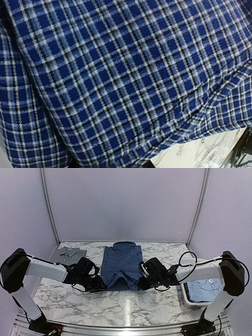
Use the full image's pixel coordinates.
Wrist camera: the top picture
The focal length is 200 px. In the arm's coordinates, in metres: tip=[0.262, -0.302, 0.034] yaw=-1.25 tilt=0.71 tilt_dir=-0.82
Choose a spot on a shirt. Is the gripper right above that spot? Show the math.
Shirt: pixel (124, 39)
Going straight down, the gripper lands at: (84, 146)
Error right in the image ≈ -0.004 m
Error up in the image ≈ 0.065 m
Image right, in the arm's axes = (cos(yaw), sin(yaw)) = (cos(-1.25), sin(-1.25)) = (0.315, -0.949)
Image up, in the arm's axes = (-sin(yaw), cos(yaw)) = (0.949, 0.315)
Move = error right × image right + error up × image up = -0.004 × (0.315, -0.949) + 0.065 × (0.949, 0.315) = (0.060, 0.024) m
Target = tip + move = (0.262, -0.302) + (0.060, 0.024) = (0.322, -0.278) m
Distance to move = √(0.060² + 0.024²) = 0.065 m
Lined up (within 0.02 m)? 0.065 ≥ 0.02, so no
